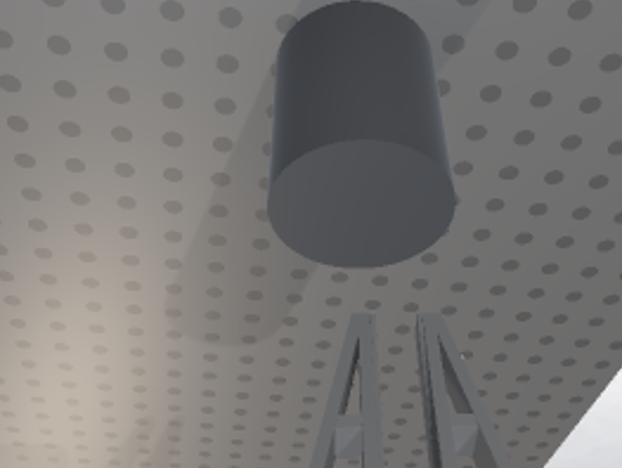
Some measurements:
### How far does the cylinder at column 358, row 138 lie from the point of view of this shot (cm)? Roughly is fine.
15

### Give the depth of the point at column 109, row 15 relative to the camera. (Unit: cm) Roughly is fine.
19

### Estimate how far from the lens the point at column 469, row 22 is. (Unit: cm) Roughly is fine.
19

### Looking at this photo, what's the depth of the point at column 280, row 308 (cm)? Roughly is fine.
28

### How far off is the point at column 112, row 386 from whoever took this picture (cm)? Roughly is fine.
32

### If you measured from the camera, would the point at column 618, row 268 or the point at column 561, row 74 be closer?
point at column 561, row 74

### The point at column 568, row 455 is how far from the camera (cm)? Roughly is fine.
224

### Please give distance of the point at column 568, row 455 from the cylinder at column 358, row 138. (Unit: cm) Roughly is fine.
230

